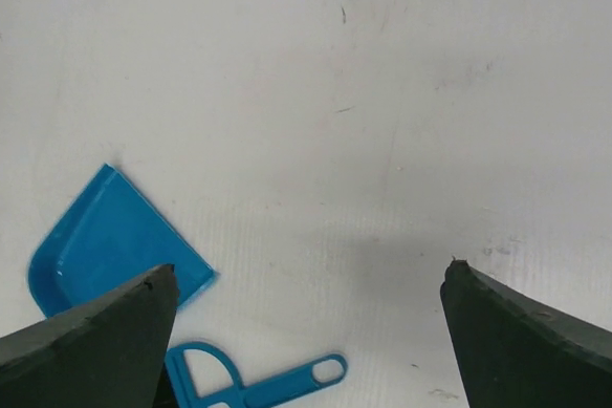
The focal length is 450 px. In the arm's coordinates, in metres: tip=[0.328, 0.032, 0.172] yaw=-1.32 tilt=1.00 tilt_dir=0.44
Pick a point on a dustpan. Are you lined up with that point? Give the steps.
Dustpan: pixel (111, 239)
Going straight down, the gripper lands at: (376, 260)
Gap right in the picture ≈ -0.211 m
Gap up in the picture ≈ 0.017 m
Picture right, in the arm's axes = (cos(yaw), sin(yaw)) = (cos(-1.32), sin(-1.32)) = (0.248, -0.969)
Picture up, in the arm's axes = (-sin(yaw), cos(yaw)) = (0.969, 0.248)
Move = gap right * picture right + gap up * picture up = -0.211 * (0.248, -0.969) + 0.017 * (0.969, 0.248) = (-0.036, 0.209) m
Goal = tip + move = (0.328, 0.032) + (-0.036, 0.209) = (0.292, 0.241) m
Distance to move = sqrt((-0.036)^2 + 0.209^2) = 0.212 m
Lined up (within 0.02 m)? 0.212 >= 0.02, so no
